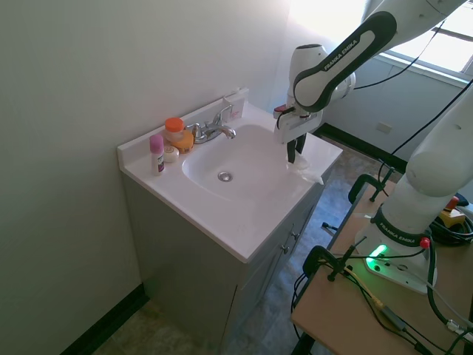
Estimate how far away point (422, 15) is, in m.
0.533
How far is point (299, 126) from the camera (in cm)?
86.5
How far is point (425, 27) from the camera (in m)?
0.555
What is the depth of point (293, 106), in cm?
82.5
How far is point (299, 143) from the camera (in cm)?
93.3
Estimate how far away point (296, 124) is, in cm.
85.5
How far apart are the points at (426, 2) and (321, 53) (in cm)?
25.2
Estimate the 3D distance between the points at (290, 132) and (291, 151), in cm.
9.1
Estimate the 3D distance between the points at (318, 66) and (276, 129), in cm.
22.5
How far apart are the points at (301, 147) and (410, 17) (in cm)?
46.1
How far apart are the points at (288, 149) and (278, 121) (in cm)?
14.0
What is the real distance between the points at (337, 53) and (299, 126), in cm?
27.6
